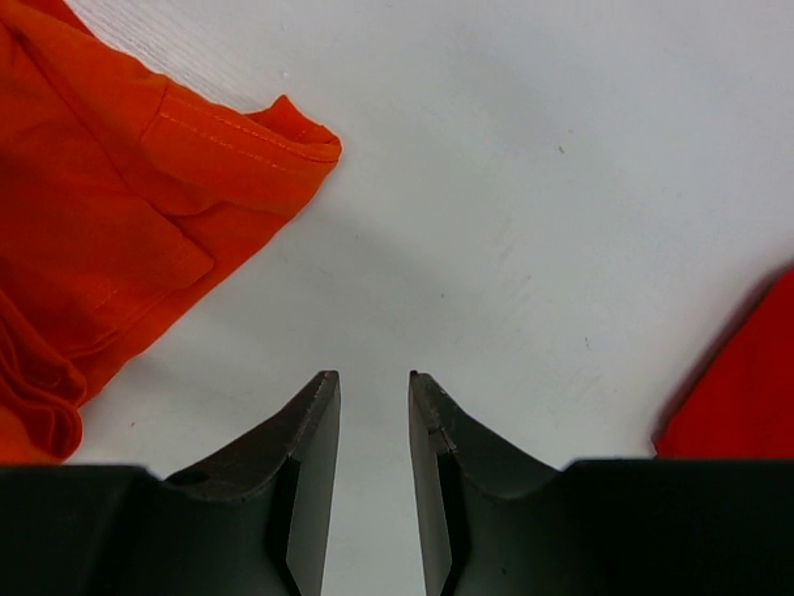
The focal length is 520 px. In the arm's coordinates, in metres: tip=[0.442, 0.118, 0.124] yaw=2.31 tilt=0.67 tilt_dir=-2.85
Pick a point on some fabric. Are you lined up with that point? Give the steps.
Fabric: at (737, 414)
Spot straight below the gripper: (298, 294)
Error right in the picture ~ 0.273 m
Error up in the picture ~ -0.094 m
Picture right, in the arm's axes = (cos(yaw), sin(yaw)) = (cos(2.31), sin(2.31)) = (-0.674, 0.739)
Picture up, in the arm's axes = (-sin(yaw), cos(yaw)) = (-0.739, -0.674)
Move = error right * picture right + error up * picture up = 0.273 * (-0.674, 0.739) + (-0.094) * (-0.739, -0.674) = (-0.115, 0.265) m
Target = tip + move = (0.442, 0.118) + (-0.115, 0.265) = (0.327, 0.383) m
Length of the move = sqrt((-0.115)**2 + 0.265**2) = 0.289 m
Lined up (within 0.02 m)? 0.289 >= 0.02, so no
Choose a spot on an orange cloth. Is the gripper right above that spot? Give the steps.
Orange cloth: at (116, 192)
Spot straight below the gripper: (298, 294)
Error right in the picture ~ -0.075 m
Error up in the picture ~ 0.052 m
Picture right, in the arm's axes = (cos(yaw), sin(yaw)) = (cos(2.31), sin(2.31)) = (-0.674, 0.739)
Picture up, in the arm's axes = (-sin(yaw), cos(yaw)) = (-0.739, -0.674)
Move = error right * picture right + error up * picture up = -0.075 * (-0.674, 0.739) + 0.052 * (-0.739, -0.674) = (0.012, -0.090) m
Target = tip + move = (0.442, 0.118) + (0.012, -0.090) = (0.454, 0.028) m
Length of the move = sqrt(0.012**2 + (-0.090)**2) = 0.091 m
Lined up (within 0.02 m)? 0.091 >= 0.02, so no
